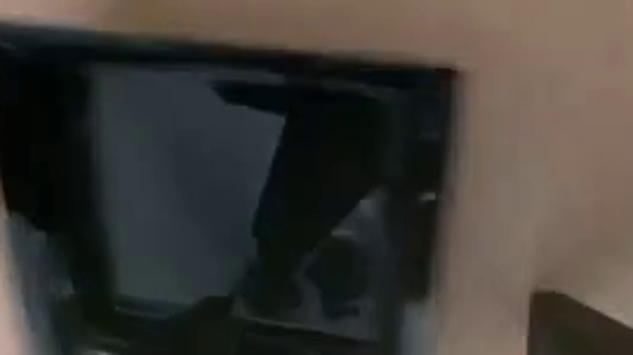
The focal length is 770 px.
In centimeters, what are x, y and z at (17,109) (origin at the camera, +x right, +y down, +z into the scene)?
(-3.9, -0.9, 10.1)

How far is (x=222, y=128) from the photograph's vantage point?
0.098m

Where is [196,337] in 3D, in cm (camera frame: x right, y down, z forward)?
(-1.4, 1.8, 8.6)

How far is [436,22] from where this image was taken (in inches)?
3.71

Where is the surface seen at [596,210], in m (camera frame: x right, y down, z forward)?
(0.037, 0.004, 0.100)

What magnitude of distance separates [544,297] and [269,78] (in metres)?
0.048

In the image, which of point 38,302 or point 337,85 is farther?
point 38,302

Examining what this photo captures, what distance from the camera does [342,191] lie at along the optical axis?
97mm

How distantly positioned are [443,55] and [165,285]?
0.051 metres

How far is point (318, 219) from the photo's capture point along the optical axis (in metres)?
0.100

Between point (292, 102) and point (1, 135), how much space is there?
0.132ft

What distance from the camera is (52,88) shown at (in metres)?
0.099

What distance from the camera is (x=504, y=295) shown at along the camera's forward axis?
0.109m

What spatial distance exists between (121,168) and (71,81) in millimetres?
13

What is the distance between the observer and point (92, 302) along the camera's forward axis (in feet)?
0.371

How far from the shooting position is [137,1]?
4.07 inches

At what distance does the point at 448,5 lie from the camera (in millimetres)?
93

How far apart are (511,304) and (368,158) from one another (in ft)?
0.109

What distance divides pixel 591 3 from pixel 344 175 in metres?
0.035
